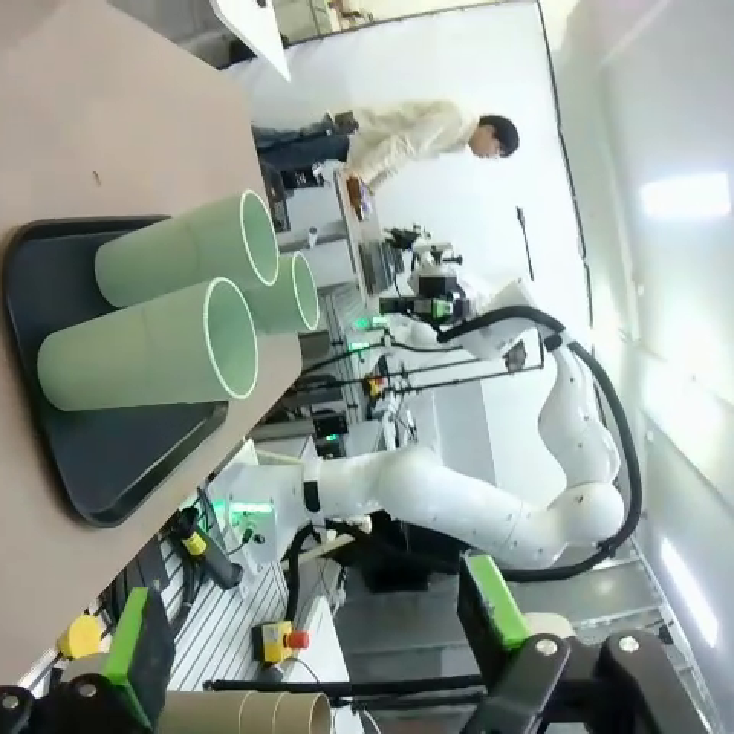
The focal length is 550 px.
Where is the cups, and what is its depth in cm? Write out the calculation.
Location: (149, 360)
Edge pixels: (131, 305), (164, 404)
Apparent span = sqrt((164 - 131)**2 + (404 - 305)**2) = 104 px
Actual span ~ 7.2 cm
Distance from the camera = focal length * actual span / apparent span = 550 * 7.2 / 104 = 38.1 cm
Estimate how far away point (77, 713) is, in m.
0.079
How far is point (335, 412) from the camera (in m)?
2.774
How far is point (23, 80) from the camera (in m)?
0.371
